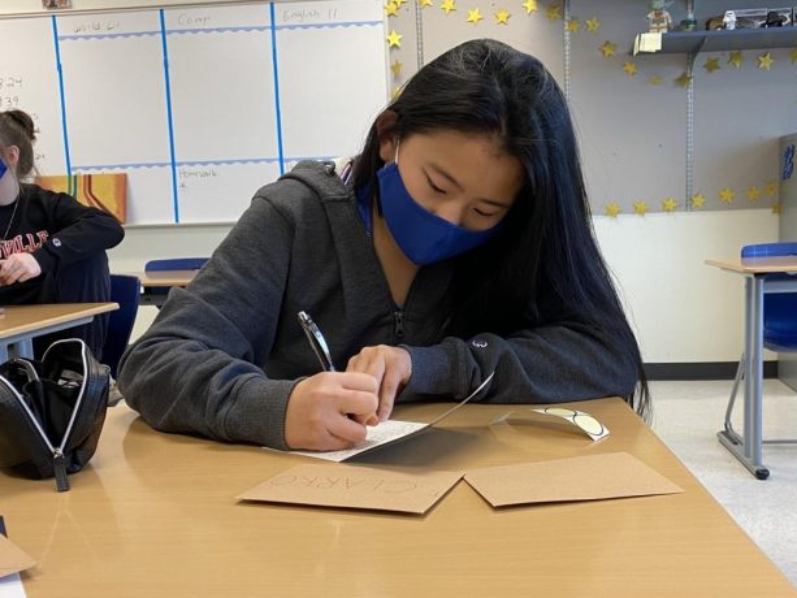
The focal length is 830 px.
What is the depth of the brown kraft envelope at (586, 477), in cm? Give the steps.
Opposite edges: (472, 488), (657, 473)
Physical size ≈ 15.6 cm
Apparent size = √((657 - 472)² + (488 - 473)²) = 186 px
Depth = focal length · physical size / apparent size = 830 · 15.6 / 186 = 69.6 cm
